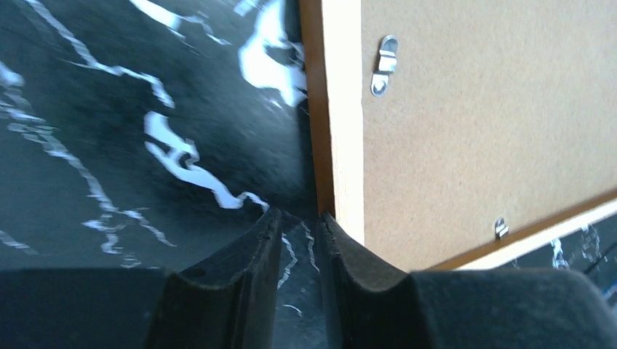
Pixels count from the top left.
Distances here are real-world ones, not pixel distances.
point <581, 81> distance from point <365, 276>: 216 millimetres
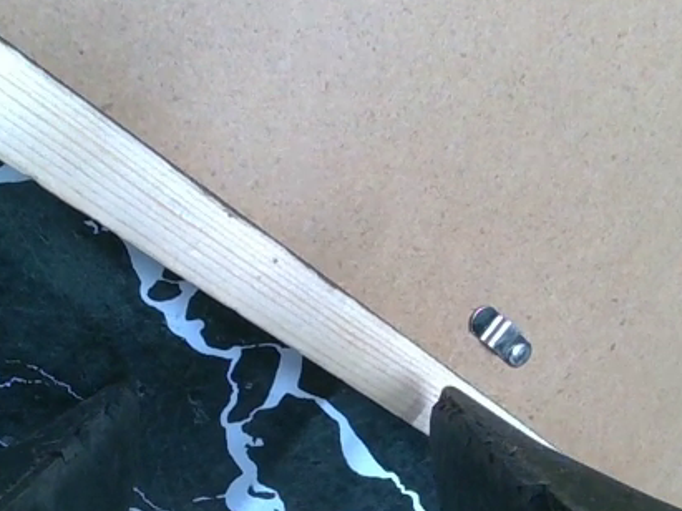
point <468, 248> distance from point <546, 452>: 63 millimetres
